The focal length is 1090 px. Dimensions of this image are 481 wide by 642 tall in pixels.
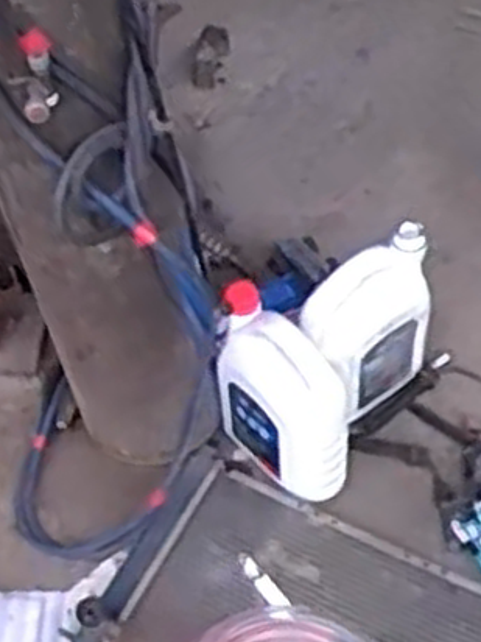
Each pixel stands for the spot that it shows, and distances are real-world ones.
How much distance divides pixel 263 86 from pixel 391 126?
257 millimetres

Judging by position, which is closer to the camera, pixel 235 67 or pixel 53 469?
pixel 53 469

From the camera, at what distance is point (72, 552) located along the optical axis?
1.529m

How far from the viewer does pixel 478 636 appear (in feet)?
4.629

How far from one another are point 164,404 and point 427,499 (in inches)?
15.25

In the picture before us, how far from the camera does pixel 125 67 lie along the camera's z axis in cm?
109.2

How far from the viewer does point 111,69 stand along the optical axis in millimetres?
1089

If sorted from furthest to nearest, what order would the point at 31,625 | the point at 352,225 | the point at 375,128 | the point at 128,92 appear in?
the point at 375,128 > the point at 352,225 > the point at 31,625 > the point at 128,92

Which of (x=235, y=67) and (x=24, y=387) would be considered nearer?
(x=24, y=387)

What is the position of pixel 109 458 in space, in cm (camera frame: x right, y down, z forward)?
(-19.3, 20.4, 160.2)

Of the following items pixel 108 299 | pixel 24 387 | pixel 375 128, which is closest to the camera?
pixel 108 299

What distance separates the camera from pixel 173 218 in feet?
4.127

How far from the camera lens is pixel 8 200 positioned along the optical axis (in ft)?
3.871

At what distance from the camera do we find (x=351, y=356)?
59.76 inches

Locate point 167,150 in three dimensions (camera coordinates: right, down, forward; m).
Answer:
(-0.074, -0.172, 1.092)

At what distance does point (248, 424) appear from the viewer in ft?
4.982

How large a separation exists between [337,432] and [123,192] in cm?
53.7

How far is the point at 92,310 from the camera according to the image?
1.332 meters

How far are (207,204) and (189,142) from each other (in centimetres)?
19.3

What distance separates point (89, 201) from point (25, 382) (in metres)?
0.565

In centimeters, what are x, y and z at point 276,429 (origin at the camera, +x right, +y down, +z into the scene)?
(4.8, 14.8, 150.3)

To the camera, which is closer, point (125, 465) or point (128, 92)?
point (128, 92)

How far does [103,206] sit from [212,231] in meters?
0.770
